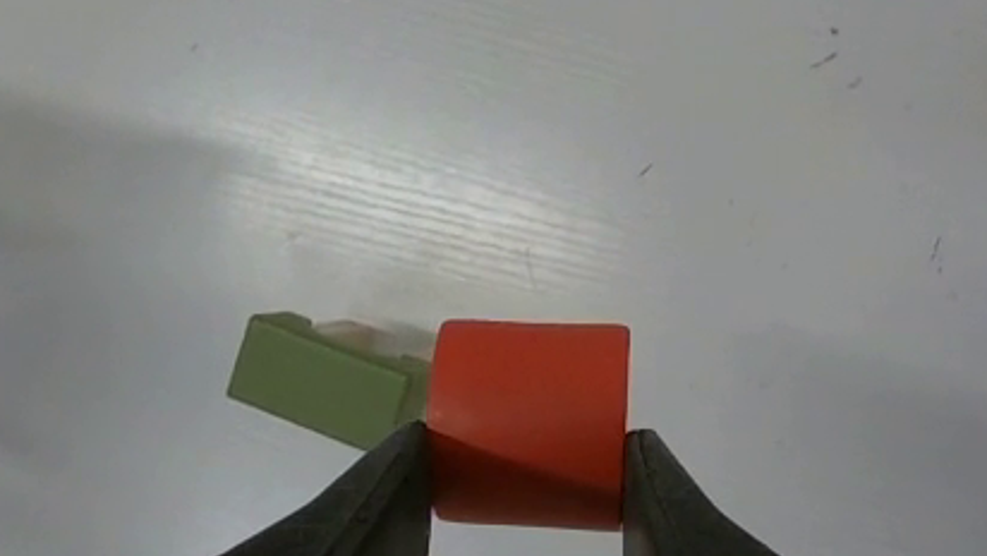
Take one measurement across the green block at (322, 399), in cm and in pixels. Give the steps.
Real size ≈ 3.0 cm
Endpoints: (311, 430), (343, 345)
Size in the image = sqrt((343 - 311)^2 + (430 - 345)^2) = 91 px
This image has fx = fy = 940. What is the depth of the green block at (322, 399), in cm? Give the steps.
Distance from the camera = focal length * real size / size in the image = 940 * 3.0 / 91 = 31.0 cm
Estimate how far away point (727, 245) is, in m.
0.374
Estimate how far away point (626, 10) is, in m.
0.376
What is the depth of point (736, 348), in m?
0.376
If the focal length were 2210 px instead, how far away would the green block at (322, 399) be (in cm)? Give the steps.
Distance from the camera = focal length * real size / size in the image = 2210 * 3.0 / 91 = 72.9 cm
